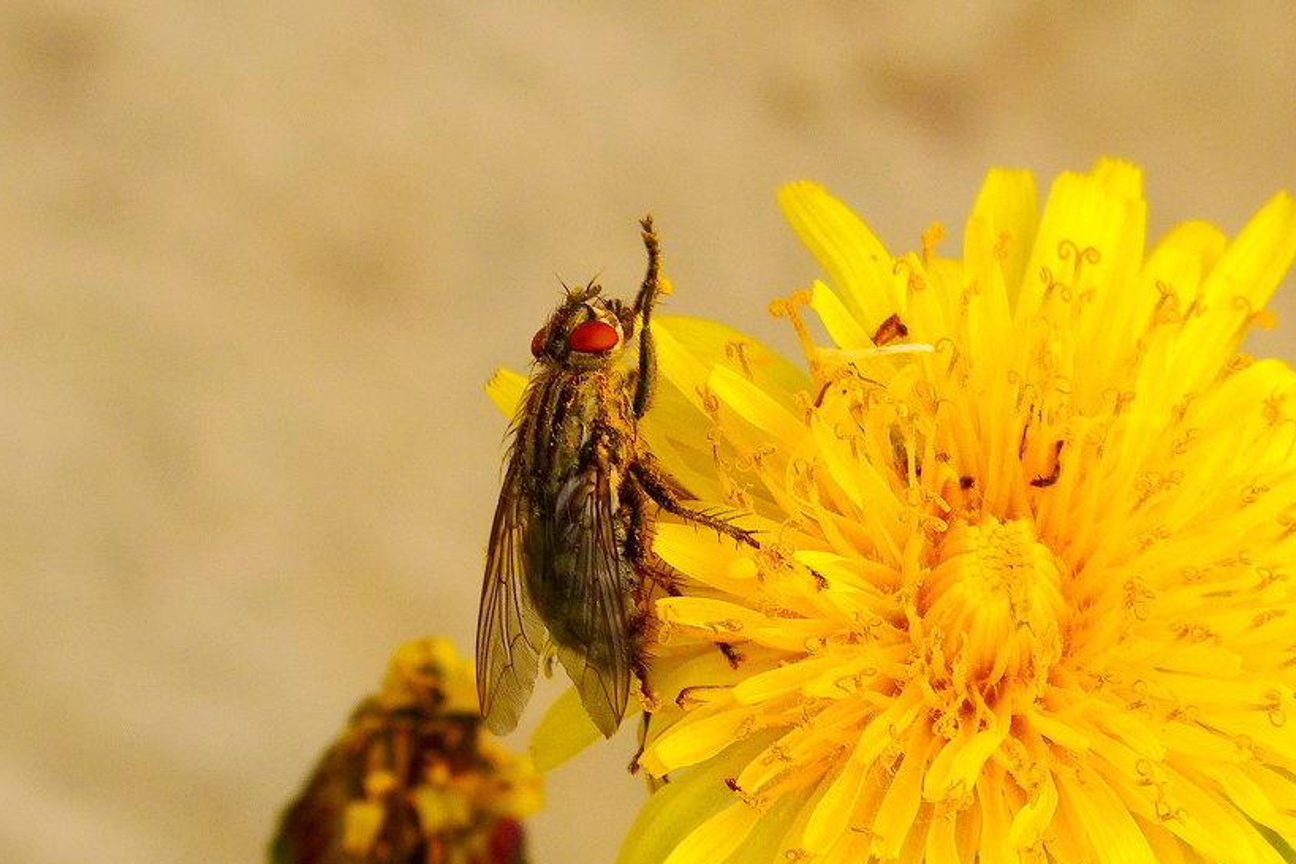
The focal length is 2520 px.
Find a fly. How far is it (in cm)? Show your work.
Location: (578, 513)
Edges: (510, 730), (643, 220)
Size in the image = sqrt((643 - 510)^2 + (730 - 220)^2) = 527 px
Physical size: about 1.6 cm
Depth = focal length * physical size / size in the image = 2520 * 1.6 / 527 = 7.7 cm
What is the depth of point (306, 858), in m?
0.082
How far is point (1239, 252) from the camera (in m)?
0.081
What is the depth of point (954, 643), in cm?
7.7
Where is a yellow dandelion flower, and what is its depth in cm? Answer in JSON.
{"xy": [1037, 663], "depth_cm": 7.7}
